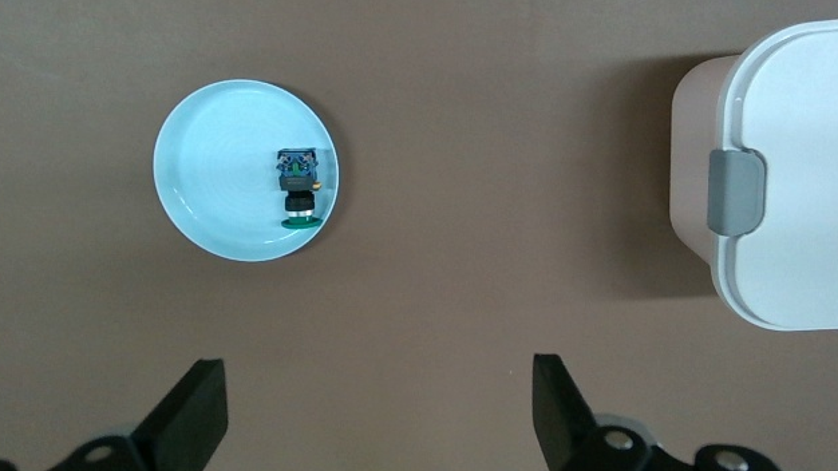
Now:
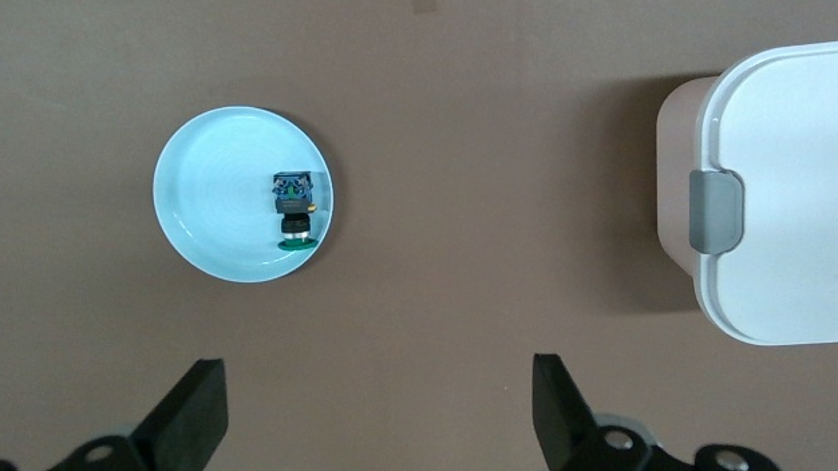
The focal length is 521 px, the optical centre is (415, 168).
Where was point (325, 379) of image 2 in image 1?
[328, 360]
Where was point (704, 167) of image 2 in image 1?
[726, 147]
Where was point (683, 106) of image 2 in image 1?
[702, 85]
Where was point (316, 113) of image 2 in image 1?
[322, 88]
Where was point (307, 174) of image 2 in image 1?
[312, 151]
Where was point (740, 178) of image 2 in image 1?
[763, 158]
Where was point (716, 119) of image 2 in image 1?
[740, 97]
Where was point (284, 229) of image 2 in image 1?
[288, 207]
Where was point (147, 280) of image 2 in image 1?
[147, 257]
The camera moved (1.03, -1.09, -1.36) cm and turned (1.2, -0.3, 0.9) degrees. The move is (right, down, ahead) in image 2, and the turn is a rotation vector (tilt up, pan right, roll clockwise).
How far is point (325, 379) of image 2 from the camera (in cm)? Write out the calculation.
Same point in image 1: (328, 360)
Lens distortion: small
Without the rotation = (328, 360) rotated by (-1.2, 0.3, -0.9) degrees = (333, 374)
Parallax in x = 333 − 325 = 8 px, too small to triangulate
Estimated depth ≈ 58.2 cm
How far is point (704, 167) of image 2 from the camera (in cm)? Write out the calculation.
Same point in image 1: (726, 147)
Lens distortion: small
Without the rotation = (726, 147) rotated by (-1.2, 0.3, -0.9) degrees = (729, 153)
Parallax in x = 729 − 704 = 25 px
Pixels from centre = 729 − 415 = 314 px
Depth = (focal length × move right − pixels from centre × move ahead) ÷ parallax = (521 × 1.03 − 314 × (-1.36)) ÷ 25 = (536.63 − (-427.04)) ÷ 25 = 963.67 ÷ 25 = 38.5 cm
